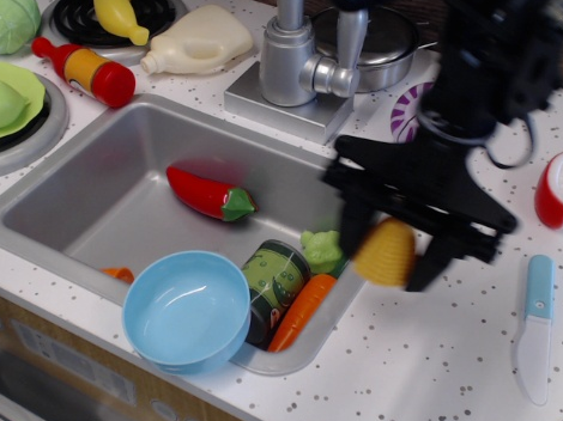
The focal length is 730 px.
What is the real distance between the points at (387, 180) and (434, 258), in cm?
5.0
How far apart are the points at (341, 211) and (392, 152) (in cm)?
4.1
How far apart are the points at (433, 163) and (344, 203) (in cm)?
5.8
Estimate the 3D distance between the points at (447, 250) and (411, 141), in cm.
6.4
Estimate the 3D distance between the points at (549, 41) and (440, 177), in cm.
8.6
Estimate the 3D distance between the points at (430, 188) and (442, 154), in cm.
2.2
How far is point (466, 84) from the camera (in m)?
0.314
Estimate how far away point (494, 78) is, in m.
0.303
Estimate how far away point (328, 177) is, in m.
0.390
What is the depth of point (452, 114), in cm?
32.6
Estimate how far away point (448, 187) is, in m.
0.352
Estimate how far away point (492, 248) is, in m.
0.375
